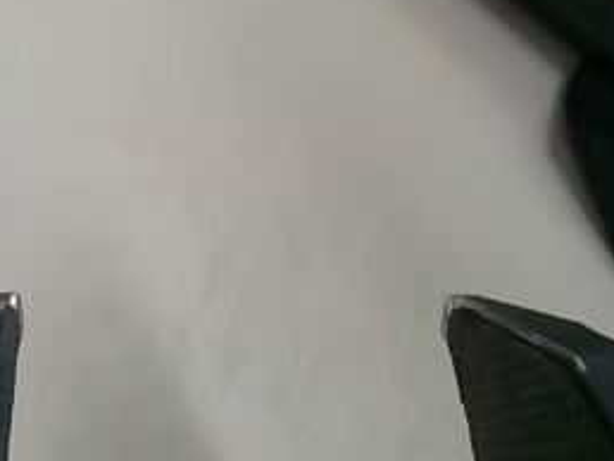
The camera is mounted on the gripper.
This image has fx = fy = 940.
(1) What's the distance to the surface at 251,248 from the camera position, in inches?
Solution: about 6.9 in
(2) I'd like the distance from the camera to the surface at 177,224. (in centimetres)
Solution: about 17.3 cm
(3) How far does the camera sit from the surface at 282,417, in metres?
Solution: about 0.153 m
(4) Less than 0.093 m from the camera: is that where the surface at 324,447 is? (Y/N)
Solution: N
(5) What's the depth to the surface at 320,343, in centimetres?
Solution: about 16.7 cm
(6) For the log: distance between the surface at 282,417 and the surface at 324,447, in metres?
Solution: about 0.008 m
